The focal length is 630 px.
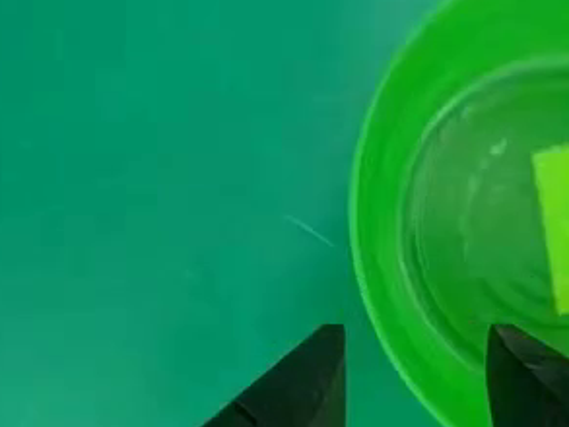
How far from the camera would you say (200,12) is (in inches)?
6.83

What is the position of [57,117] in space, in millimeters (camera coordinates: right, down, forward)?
(-58, -24, 174)

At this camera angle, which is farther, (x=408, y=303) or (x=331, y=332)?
(x=408, y=303)

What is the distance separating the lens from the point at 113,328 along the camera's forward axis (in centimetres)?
16.6

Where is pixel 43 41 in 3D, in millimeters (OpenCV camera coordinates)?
(-61, -44, 177)

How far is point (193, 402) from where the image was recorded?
162 millimetres

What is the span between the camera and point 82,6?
177mm

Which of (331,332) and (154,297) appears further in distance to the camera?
(154,297)

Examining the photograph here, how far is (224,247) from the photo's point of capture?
166 millimetres

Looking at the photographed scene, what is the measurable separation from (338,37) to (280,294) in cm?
6.9

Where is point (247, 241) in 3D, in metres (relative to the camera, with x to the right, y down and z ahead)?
(-0.009, 0.008, 0.166)

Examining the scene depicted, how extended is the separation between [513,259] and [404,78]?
0.178ft

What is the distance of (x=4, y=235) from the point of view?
0.564 feet

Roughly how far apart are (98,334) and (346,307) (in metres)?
0.064

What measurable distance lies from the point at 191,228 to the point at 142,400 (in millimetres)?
46

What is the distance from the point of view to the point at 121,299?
0.548ft

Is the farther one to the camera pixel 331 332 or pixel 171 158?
pixel 171 158

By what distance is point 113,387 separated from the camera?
6.48 inches

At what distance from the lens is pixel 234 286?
0.165 meters

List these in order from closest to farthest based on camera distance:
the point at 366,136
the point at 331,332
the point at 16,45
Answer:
the point at 331,332 < the point at 366,136 < the point at 16,45

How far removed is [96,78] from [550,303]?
0.433 feet

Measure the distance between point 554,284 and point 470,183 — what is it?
34mm

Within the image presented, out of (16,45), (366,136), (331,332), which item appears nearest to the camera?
(331,332)
